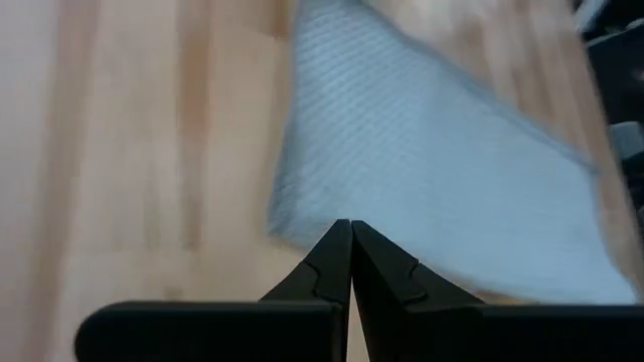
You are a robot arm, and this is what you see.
In this image, the towel at pixel 433,172 is behind the surface at 18,326 by roughly 4.7in.
The distance between the camera and the surface at 584,213 comes out to 13.0in.
The distance between the camera and the surface at 578,180 comes out to 13.5in.
From the lens, the surface at 207,97 is about 5.5in away.
The distance between the camera and the surface at 214,181 comes out to 5.2in.
